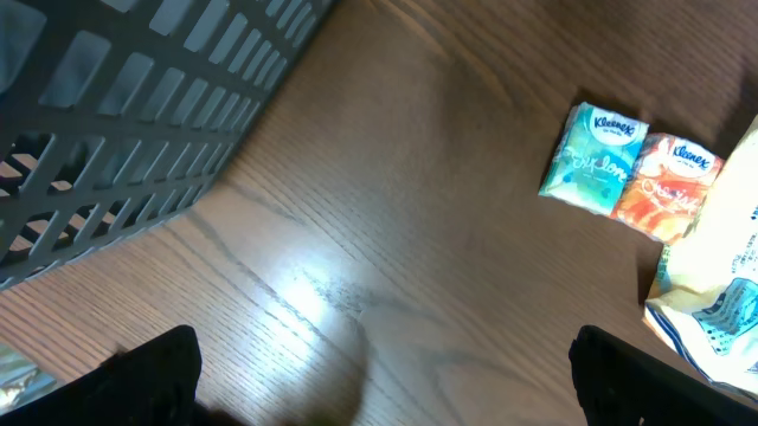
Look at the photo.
Input: what's the side-to-side gap from the fingers to the teal packet near <604, 136>
(in millimetres) Reply in plain English.
Output: Close to 164 mm to the right.
Input: If I'm looking through this camera, how far away is the teal packet near <604, 136>? (in millimetres) Reply in plain English.
Output: 281 mm.
